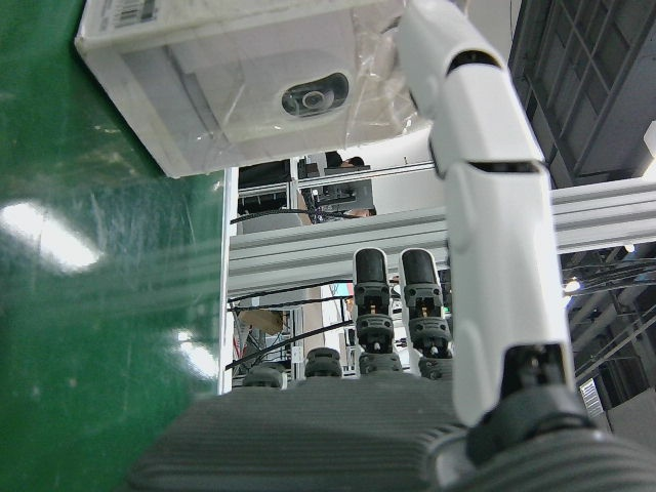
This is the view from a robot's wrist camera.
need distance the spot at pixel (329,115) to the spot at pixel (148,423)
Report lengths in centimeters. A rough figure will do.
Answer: Just about 16 cm.
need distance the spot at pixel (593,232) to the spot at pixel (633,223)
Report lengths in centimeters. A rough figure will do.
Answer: Just about 4 cm.
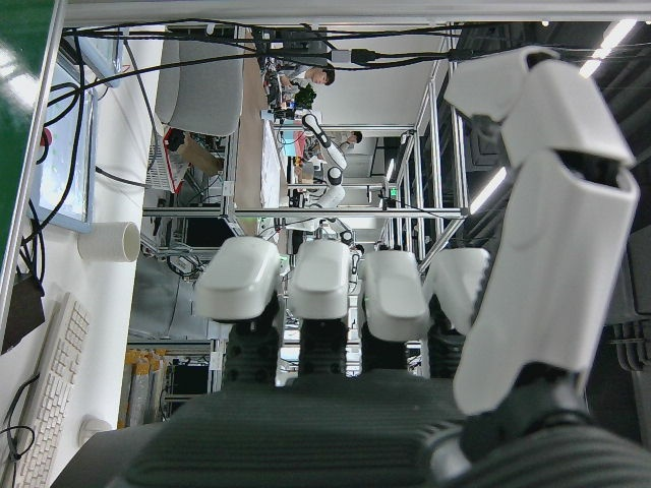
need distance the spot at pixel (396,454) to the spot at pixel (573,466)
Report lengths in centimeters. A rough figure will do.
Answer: Just about 3 cm.
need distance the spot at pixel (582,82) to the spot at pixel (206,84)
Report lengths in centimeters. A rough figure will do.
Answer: Just about 183 cm.
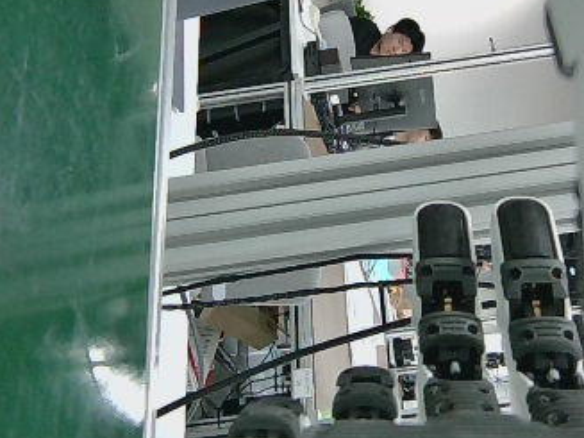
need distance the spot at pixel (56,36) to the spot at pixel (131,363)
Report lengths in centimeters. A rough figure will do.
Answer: Just about 11 cm.
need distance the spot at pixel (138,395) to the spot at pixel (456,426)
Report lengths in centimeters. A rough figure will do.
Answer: Just about 19 cm.
